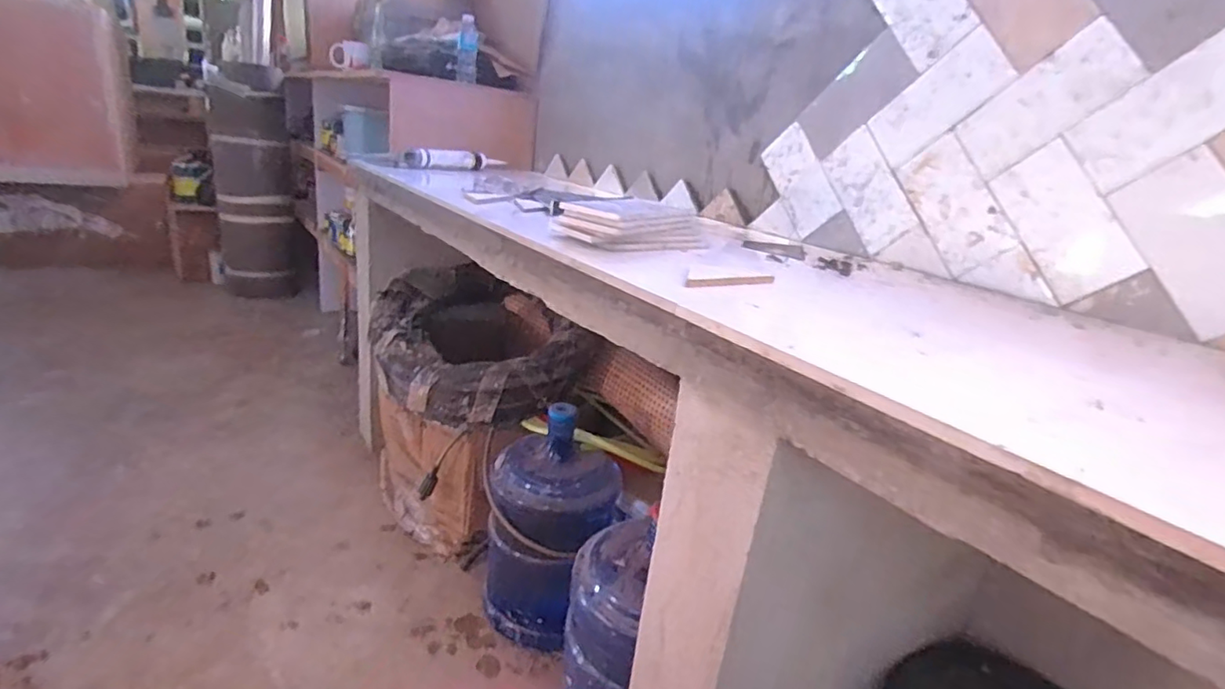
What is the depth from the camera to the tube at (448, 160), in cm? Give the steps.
Edge pixels: (401, 157), (506, 162)
Real span across the line of sight ~ 28.9 cm
Apparent span = sqrt((506 - 401)**2 + (162 - 157)**2) = 105 px
Focal length ~ 590 px
Depth = focal length * real span / apparent span = 590 * 28.9 / 105 = 162.4 cm
